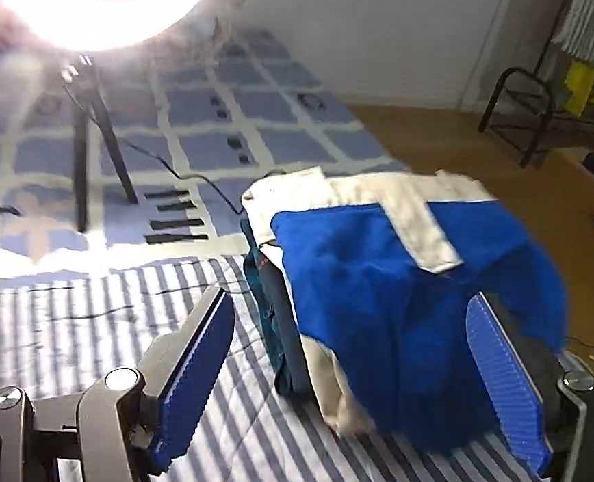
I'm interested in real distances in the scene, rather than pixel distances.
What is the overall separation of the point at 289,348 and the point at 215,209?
0.28 metres

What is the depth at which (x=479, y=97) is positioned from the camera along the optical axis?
6.429 feet

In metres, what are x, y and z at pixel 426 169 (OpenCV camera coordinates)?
(0.475, -0.261, 1.459)

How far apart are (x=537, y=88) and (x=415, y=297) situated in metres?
1.93

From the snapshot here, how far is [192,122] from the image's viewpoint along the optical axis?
2.418ft

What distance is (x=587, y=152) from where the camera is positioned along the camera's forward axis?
5.535 ft

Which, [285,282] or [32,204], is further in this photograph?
[32,204]

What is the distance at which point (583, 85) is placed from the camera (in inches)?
64.18

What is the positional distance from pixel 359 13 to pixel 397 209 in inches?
52.11

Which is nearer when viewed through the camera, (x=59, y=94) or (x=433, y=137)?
(x=59, y=94)

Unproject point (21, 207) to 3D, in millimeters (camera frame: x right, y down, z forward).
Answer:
(-382, -32, 483)

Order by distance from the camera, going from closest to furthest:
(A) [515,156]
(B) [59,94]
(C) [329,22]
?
(B) [59,94], (C) [329,22], (A) [515,156]

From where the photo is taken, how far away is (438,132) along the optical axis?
172.6 centimetres

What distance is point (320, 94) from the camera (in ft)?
3.15

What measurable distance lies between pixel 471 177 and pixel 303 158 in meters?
1.03

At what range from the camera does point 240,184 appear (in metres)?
0.63

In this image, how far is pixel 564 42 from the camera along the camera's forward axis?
4.683ft

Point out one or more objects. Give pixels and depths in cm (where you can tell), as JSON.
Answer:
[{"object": "blue garment", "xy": [402, 297], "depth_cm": 32.2}, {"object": "striped bedcover", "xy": [5, 344]}]
